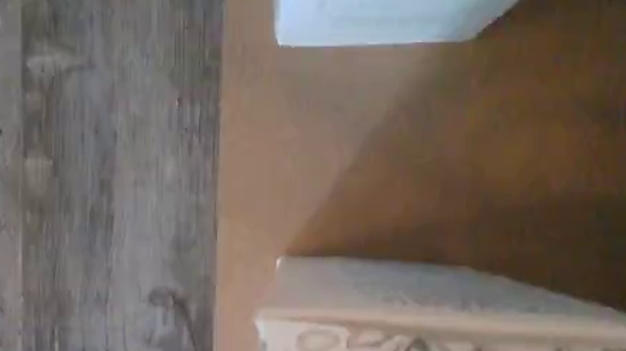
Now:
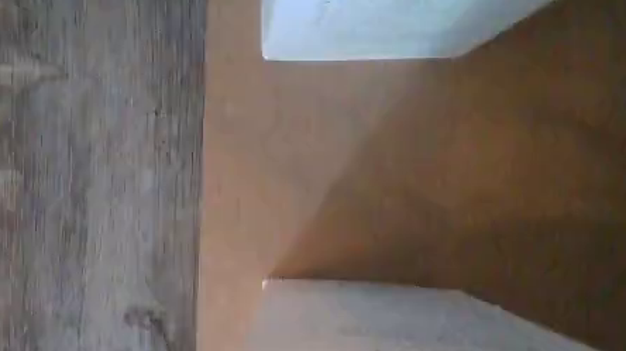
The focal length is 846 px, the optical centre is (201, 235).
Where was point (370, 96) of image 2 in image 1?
[381, 80]
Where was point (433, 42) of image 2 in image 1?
[440, 25]
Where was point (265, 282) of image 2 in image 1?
[280, 260]
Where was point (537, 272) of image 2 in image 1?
[547, 251]
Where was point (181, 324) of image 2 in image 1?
[202, 305]
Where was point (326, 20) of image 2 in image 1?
[330, 3]
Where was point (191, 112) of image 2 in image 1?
[213, 100]
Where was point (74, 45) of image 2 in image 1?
[101, 37]
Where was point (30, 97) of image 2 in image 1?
[59, 88]
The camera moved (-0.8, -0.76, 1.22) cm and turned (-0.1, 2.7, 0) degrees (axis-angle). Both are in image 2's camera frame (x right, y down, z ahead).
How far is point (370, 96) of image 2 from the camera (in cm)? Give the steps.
In image 1: (381, 80)
Lens distortion: small
With the camera's turn undone = (381, 80) rotated by (0.1, -2.7, 0) degrees = (340, 80)
Shift in x = 340 − 370 = -30 px
Pixels from centre = 340 − 201 = 139 px
Depth = (focal length × move right − pixels from centre × move ahead) ÷ shift = (846 × (-0.8) − 139 × 1.22) ÷ (-30) = (-676.8 − 169.58) ÷ (-30) = -846.38 ÷ (-30) = 28.2 cm
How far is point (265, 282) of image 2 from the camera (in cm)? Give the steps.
In image 1: (280, 260)
Lens distortion: small
With the camera's turn undone = (280, 260) rotated by (0.1, -2.7, 0) degrees = (240, 258)
Shift in x = 240 − 265 = -25 px
Pixels from centre = 240 − 201 = 39 px
Depth = (focal length × move right − pixels from centre × move ahead) ÷ shift = (846 × (-0.8) − 39 × 1.22) ÷ (-25) = (-676.8 − 47.58) ÷ (-25) = -724.38 ÷ (-25) = 29.0 cm
